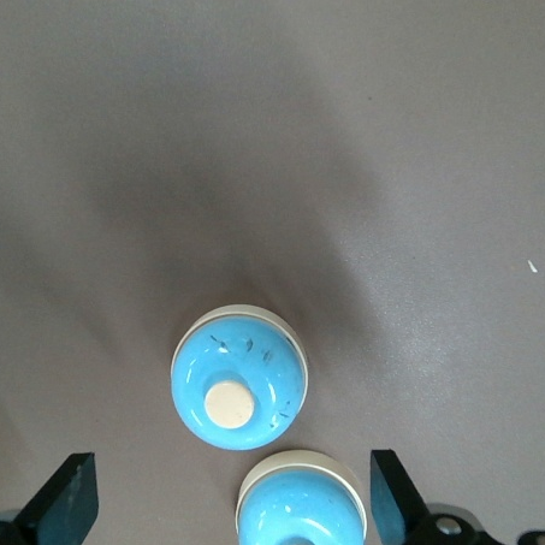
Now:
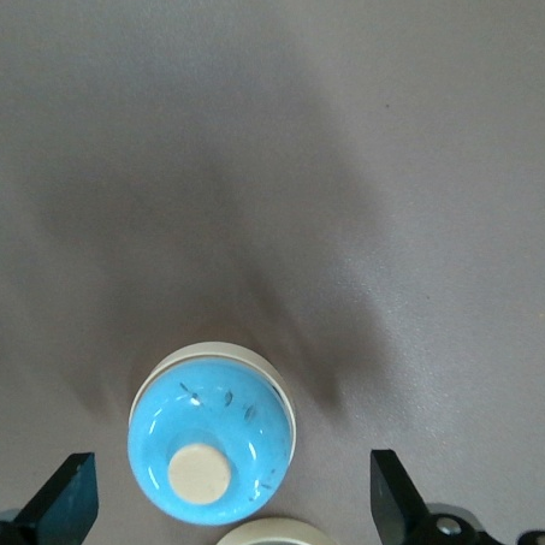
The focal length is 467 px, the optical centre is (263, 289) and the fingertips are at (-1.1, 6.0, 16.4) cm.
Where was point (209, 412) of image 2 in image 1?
[235, 356]
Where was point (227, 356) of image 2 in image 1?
[248, 314]
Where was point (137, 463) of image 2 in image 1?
[180, 400]
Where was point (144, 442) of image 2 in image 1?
[185, 383]
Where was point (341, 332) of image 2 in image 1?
[342, 291]
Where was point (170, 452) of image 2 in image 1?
[205, 389]
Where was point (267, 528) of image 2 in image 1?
[289, 456]
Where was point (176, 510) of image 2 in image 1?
[212, 436]
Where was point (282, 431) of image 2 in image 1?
[295, 372]
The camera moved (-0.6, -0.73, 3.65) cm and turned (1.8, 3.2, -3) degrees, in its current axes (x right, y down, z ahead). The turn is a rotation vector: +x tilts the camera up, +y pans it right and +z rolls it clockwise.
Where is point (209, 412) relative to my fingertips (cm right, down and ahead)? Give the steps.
Match in image 1: (235, 356)
Lens distortion: small
Without the rotation = (235, 356) rotated by (-1.8, -3.2, 3) degrees = (205, 369)
Parallax in y = 369 - 412 = -43 px
Pixels from centre = 369 - 289 = 80 px
Depth = (focal length * move down - pixels from centre * move ahead) / parallax = (467 * (-0.73) - 80 * 3.65) / (-43) = (-340.91 - 292) / (-43) = -632.91 / (-43) = 14.7 cm
Right of the camera = (x - centre x) * depth / focal length = (209 - 263) * 14.7 / 467 = -1.7 cm
Down from the camera = (y - centre y) * depth / focal length = (412 - 289) * 14.7 / 467 = 3.9 cm
Offset = (right, down, depth) - fingertips = (-1.7, 3.9, 14.7) - (-1.1, 6.0, 16.4) = (-0.6, -2.1, -1.7) cm
Between the fingers? no
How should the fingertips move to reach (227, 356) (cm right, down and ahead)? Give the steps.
Match in image 1: (248, 314)
Lens distortion: small
Without the rotation = (248, 314) rotated by (-1.8, -3.2, 3) degrees = (220, 327)
Parallax in y = 327 - 356 = -29 px
Pixels from centre = 327 - 289 = 38 px
Depth = (focal length * move down - pixels from centre * move ahead) / parallax = (467 * (-0.73) - 38 * 3.65) / (-29) = (-340.91 - 138.7) / (-29) = -479.61 / (-29) = 16.5 cm
Right of the camera = (x - centre x) * depth / focal length = (227 - 263) * 16.5 / 467 = -1.3 cm
Down from the camera = (y - centre y) * depth / focal length = (356 - 289) * 16.5 / 467 = 2.4 cm
Offset = (right, down, depth) - fingertips = (-1.3, 2.4, 16.5) - (-1.1, 6.0, 16.4) = (-0.2, -3.6, 0.1) cm
Between the fingers? no
